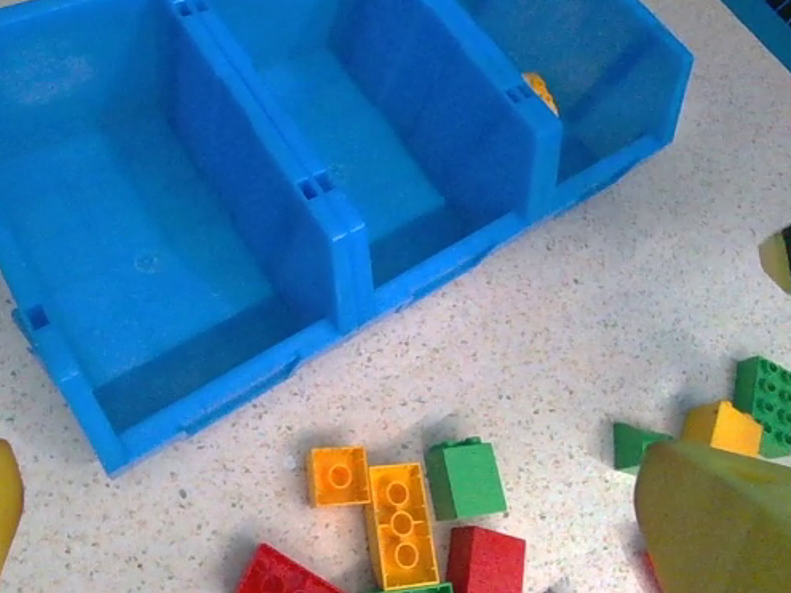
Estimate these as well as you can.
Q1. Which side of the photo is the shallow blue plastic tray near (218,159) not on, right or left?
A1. right

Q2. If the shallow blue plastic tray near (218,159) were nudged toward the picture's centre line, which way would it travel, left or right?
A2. right

